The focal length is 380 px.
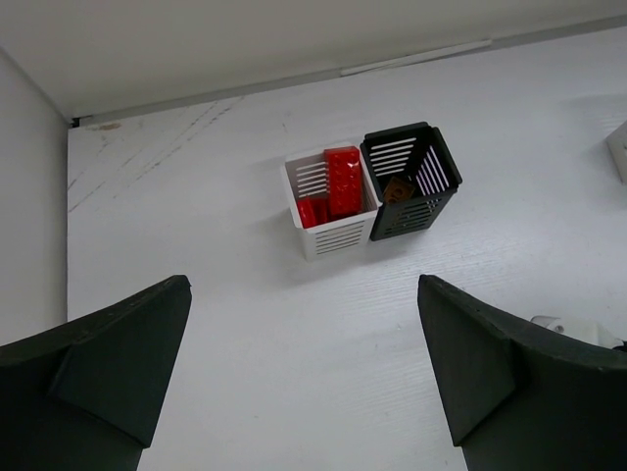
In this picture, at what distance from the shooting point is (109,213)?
0.482m

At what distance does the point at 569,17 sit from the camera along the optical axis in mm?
588

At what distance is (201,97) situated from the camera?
55.5 cm

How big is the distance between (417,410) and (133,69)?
1.777 feet

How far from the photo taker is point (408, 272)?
452 millimetres

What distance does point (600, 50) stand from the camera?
0.565 meters

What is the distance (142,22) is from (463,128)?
424 millimetres

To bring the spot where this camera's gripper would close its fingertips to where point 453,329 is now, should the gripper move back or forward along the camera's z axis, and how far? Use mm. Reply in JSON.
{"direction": "back", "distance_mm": 37}

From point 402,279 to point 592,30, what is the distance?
51.2 cm

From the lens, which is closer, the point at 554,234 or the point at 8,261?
the point at 8,261

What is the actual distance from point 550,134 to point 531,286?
0.218 m

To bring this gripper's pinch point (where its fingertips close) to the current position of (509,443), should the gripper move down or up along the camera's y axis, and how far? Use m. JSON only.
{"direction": "down", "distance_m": 0.027}

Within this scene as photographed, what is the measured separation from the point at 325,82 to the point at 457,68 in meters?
0.194

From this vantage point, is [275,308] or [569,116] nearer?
[275,308]

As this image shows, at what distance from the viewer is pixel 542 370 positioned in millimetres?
68

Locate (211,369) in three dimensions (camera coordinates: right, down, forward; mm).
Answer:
(-115, 140, 417)

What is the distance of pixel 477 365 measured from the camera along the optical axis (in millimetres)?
95

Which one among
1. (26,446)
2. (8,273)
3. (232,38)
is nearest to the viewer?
(26,446)

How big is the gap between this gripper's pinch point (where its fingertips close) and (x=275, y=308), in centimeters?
29.8

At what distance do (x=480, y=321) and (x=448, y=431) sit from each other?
359 mm

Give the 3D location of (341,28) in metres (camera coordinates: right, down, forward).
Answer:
(0.034, -0.287, 0.516)

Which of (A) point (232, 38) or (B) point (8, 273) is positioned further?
(A) point (232, 38)

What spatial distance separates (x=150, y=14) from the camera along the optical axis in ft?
1.430

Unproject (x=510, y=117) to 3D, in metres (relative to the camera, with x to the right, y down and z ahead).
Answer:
(0.269, -0.171, 0.526)

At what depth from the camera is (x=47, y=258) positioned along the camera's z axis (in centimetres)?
44.4

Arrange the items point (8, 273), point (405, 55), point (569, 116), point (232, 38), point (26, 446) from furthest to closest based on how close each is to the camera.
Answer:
point (405, 55)
point (569, 116)
point (232, 38)
point (8, 273)
point (26, 446)

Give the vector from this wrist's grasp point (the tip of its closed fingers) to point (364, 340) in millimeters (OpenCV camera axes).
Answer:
(60, 94, 276)
